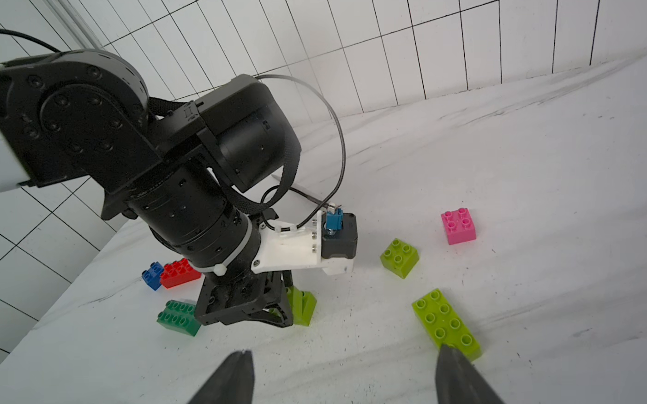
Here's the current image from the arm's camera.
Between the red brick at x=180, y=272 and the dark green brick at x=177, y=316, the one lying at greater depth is the red brick.
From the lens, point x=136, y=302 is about 52.8 centimeters away.
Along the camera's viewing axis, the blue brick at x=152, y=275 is 52.4 centimeters out.
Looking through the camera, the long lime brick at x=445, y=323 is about 28.9 centimeters away.
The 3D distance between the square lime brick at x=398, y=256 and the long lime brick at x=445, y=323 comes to 8.9 centimeters.
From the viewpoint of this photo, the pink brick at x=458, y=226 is 35.4 centimeters away.
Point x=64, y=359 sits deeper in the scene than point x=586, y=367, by 26.3 centimeters.
